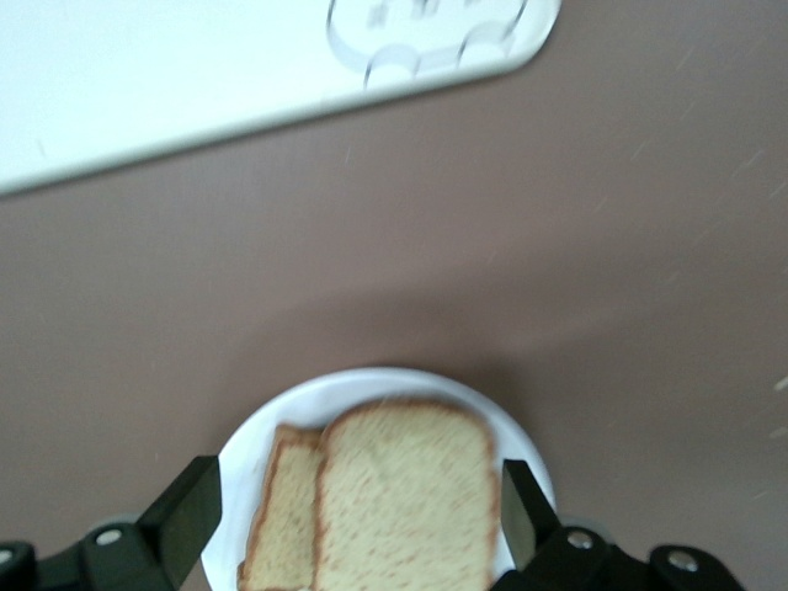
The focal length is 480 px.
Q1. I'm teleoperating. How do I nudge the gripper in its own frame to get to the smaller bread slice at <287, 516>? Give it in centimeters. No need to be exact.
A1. Move the gripper 5 cm to the left, 9 cm down and 12 cm forward.

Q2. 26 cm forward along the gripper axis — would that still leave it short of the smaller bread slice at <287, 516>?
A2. No.

